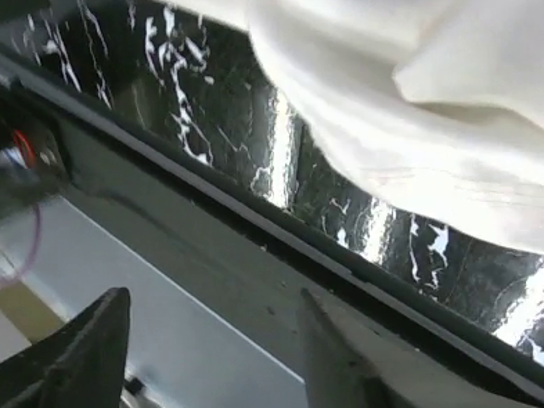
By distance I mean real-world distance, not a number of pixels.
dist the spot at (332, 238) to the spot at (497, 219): 11.2 cm
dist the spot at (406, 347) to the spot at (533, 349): 7.6 cm
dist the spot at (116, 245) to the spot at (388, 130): 38.0 cm
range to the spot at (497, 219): 19.4 cm
